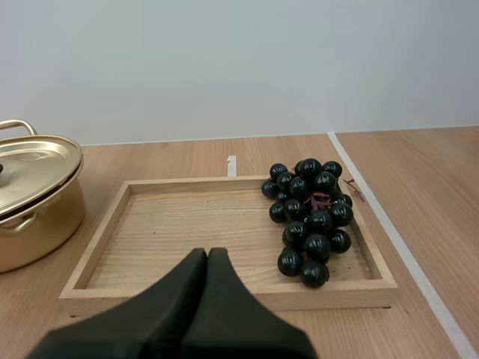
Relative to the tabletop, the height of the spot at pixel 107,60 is 13.2 cm.
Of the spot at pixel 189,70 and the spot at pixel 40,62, the spot at pixel 189,70 is lower.
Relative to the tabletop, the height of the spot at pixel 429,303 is 0.0 cm.
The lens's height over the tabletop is 21.9 cm.
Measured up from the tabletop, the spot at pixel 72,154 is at 7.3 cm.
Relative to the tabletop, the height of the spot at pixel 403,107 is 3.8 cm.
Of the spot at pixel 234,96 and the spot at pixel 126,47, the spot at pixel 234,96 is lower.
